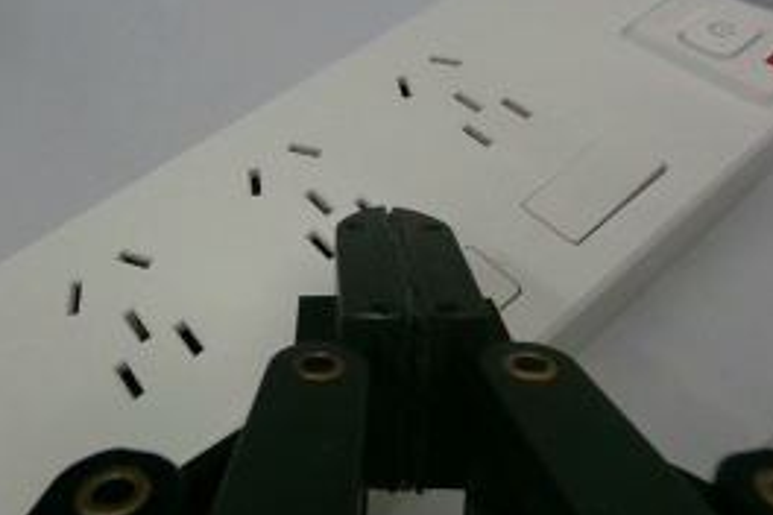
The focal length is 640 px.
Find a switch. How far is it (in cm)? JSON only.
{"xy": [610, 171], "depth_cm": 13.0}
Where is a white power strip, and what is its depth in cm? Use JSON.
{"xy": [572, 112], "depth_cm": 14.1}
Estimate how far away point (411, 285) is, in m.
0.08
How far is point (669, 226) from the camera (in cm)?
12.2
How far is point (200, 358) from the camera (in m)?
0.11
